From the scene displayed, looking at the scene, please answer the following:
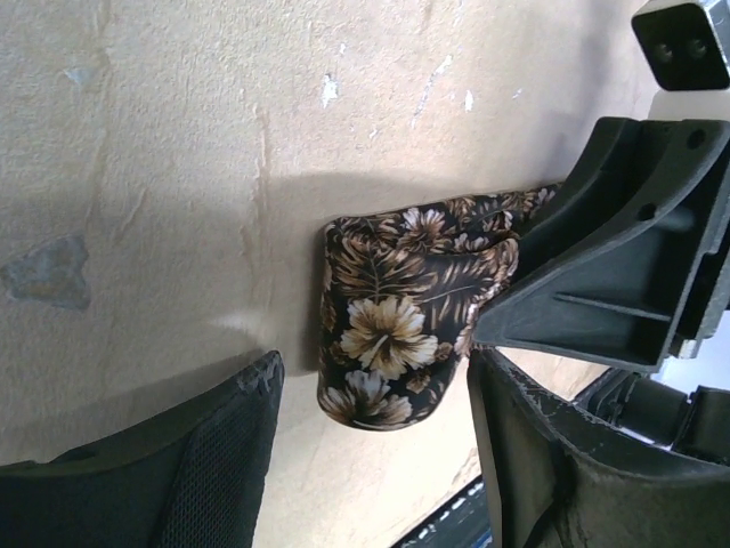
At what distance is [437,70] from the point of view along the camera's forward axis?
0.567 feet

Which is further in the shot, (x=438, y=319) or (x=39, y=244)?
(x=438, y=319)

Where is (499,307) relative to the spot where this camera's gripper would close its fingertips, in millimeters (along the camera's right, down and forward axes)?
(44, -14, 32)

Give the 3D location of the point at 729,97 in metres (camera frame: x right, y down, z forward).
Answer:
(0.153, -0.074, 0.191)

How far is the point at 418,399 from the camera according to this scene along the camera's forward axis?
15.9cm

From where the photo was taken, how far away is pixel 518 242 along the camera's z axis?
0.663ft

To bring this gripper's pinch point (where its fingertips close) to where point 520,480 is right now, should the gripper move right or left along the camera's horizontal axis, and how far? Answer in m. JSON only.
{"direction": "right", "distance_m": 0.026}

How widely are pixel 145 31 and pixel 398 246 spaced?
8.6cm

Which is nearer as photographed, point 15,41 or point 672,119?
point 15,41

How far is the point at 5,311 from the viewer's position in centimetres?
10.7

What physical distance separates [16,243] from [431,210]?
13.1 centimetres

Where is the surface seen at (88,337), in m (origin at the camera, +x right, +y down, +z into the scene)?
(-0.064, 0.015, 0.119)

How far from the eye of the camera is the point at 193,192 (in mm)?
126

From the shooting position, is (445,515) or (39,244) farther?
(445,515)

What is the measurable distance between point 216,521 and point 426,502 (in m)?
0.209

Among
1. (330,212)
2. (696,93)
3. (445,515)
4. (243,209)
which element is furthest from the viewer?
(445,515)

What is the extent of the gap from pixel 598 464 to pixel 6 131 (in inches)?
4.59

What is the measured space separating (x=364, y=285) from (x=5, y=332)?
0.283ft

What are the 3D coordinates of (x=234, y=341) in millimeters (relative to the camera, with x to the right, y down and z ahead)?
(-38, 20, 149)

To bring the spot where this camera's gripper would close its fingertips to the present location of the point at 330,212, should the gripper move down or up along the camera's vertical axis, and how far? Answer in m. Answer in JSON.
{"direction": "up", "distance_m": 0.046}

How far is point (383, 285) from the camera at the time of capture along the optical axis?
0.150 meters

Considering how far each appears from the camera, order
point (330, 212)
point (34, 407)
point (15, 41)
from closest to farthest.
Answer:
point (15, 41) → point (34, 407) → point (330, 212)

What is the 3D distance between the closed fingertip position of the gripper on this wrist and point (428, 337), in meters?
0.017

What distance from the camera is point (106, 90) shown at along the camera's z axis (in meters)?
0.107

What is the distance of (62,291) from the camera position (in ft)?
0.370

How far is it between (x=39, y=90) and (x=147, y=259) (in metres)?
0.041

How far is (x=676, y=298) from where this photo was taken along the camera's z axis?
0.181 m
